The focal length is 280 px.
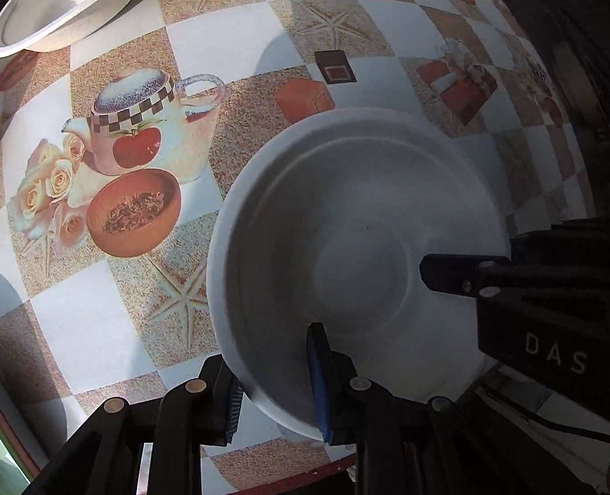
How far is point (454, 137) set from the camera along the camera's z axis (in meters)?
0.161

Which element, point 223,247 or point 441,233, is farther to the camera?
point 441,233

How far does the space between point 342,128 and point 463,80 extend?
0.165 m

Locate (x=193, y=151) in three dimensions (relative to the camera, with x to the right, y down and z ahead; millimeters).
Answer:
(-55, -49, 124)

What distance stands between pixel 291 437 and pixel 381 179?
153mm

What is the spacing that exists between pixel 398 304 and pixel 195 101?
0.150 meters

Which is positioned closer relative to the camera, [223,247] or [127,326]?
[223,247]

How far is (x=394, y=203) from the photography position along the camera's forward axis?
123 millimetres

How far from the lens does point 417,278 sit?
13.5 centimetres

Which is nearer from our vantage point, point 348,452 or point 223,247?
point 223,247

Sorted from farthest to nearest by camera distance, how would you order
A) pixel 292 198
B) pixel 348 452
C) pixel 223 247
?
pixel 348 452 → pixel 292 198 → pixel 223 247

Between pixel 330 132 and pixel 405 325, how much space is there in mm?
100

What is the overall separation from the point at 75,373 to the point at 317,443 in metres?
0.158

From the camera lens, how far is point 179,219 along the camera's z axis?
12.3cm

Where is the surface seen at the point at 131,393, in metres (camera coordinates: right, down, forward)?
(-0.097, 0.082, 0.117)

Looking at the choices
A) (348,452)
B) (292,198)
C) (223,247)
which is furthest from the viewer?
(348,452)

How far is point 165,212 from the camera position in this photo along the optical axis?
0.399 ft

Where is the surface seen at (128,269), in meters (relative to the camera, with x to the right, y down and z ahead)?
(-0.088, 0.010, 0.117)

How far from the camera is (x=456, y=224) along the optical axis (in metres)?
0.113

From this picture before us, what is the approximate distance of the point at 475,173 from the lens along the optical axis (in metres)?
0.100

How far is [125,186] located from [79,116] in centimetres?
6.0

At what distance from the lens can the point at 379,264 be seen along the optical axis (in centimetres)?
13.4

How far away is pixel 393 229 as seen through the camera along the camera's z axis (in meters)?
0.132
